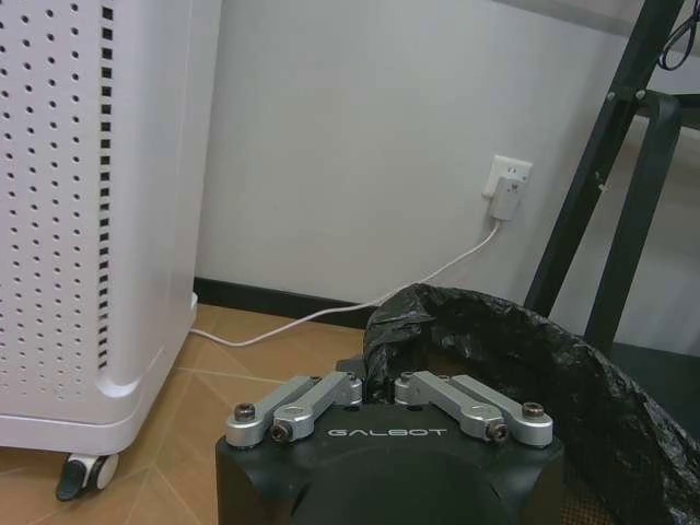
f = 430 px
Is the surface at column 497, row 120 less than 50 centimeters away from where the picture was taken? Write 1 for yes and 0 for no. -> 0
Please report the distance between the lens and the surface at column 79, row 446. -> 45.5 centimeters
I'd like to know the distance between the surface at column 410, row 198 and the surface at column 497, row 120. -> 22.3 centimeters
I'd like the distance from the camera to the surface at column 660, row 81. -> 82.9 centimeters
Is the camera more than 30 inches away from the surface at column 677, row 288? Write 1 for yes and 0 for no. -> 1
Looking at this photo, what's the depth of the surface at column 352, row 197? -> 87.2 centimeters
